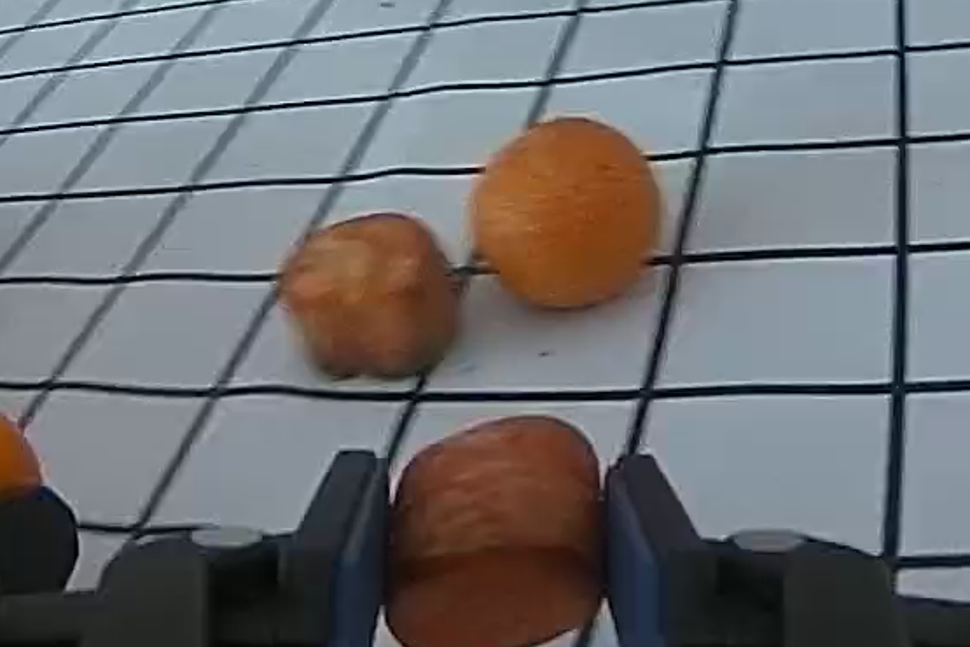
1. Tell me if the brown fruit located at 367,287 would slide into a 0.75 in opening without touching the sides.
No.
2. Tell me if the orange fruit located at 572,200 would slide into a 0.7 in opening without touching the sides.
No.
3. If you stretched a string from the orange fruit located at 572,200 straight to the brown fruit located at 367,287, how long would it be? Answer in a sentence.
The 3D distance between the orange fruit located at 572,200 and the brown fruit located at 367,287 comes to 1.7 in.
